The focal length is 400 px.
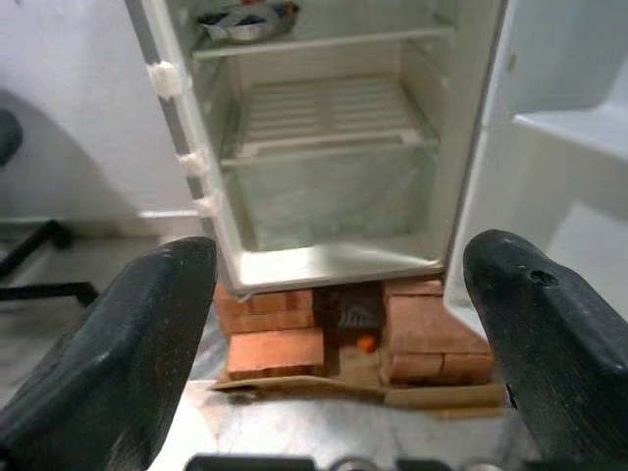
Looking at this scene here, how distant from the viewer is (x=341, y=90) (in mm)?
819

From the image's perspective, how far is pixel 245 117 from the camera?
0.767 m

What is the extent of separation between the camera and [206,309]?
9.9 cm

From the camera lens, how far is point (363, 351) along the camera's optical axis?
0.912 m

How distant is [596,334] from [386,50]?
0.877 metres

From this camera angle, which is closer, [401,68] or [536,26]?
[536,26]

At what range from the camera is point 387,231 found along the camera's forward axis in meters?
0.844

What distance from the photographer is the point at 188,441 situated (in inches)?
31.62

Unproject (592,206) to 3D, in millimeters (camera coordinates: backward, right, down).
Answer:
(-470, 323, -37)

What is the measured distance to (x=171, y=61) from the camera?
48.9cm

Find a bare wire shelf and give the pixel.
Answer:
[329, 113]

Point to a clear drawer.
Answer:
(329, 195)

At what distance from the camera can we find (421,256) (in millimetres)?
804

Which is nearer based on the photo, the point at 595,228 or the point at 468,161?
the point at 595,228

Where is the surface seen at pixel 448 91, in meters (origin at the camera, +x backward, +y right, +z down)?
(-0.631, 0.208, -0.230)

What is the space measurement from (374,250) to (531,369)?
0.751m

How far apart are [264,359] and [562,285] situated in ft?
2.735

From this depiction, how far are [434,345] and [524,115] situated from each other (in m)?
0.460

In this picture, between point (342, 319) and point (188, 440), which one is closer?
point (188, 440)
